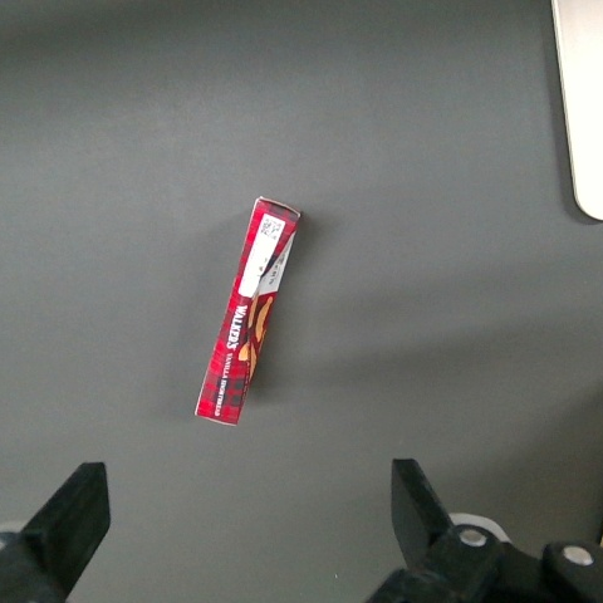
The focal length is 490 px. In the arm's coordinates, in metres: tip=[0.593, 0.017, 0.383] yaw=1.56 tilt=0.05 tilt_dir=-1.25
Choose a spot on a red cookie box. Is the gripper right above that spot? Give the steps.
Red cookie box: at (250, 310)
Where the gripper would land: (286, 292)
Error right in the picture ≈ -0.029 m
Error up in the picture ≈ -0.001 m
Picture right, in the arm's axes = (cos(yaw), sin(yaw)) = (cos(1.56), sin(1.56)) = (0.011, 1.000)
Picture up, in the arm's axes = (-sin(yaw), cos(yaw)) = (-1.000, 0.011)
Move = error right × picture right + error up × picture up = -0.029 × (0.011, 1.000) + (-0.001) × (-1.000, 0.011) = (0.001, -0.029) m
New position = tip + move = (0.593, 0.017) + (0.001, -0.029) = (0.594, -0.012) m
Length of the move = √(0.001² + (-0.029)²) = 0.029 m
Lined up (within 0.02 m)? 0.029 ≥ 0.02, so no
